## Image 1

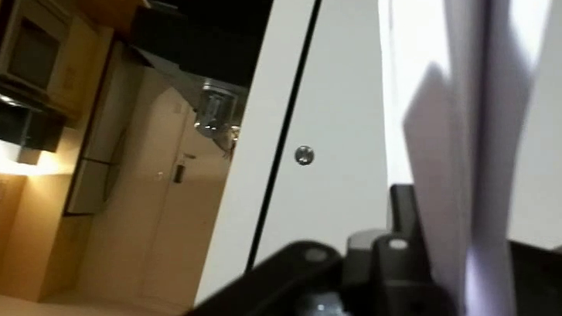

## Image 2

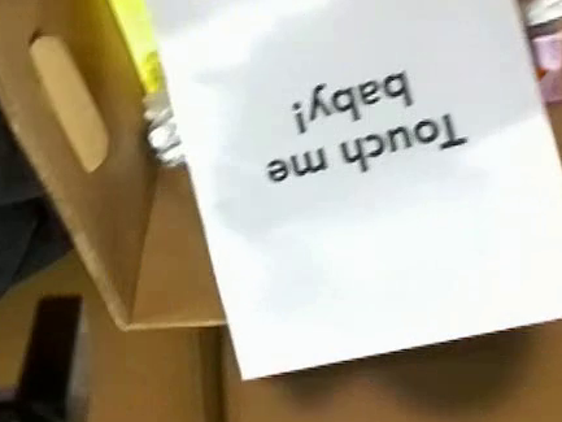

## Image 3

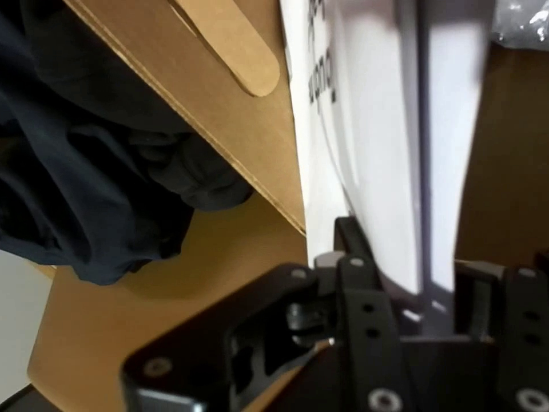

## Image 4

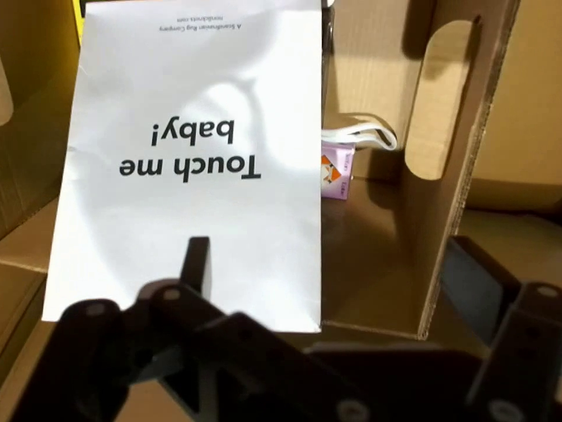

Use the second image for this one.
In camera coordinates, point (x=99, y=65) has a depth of 0.68 meters.
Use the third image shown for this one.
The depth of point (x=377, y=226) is 0.13 meters.
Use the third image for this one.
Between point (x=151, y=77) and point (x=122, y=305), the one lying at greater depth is point (x=122, y=305).
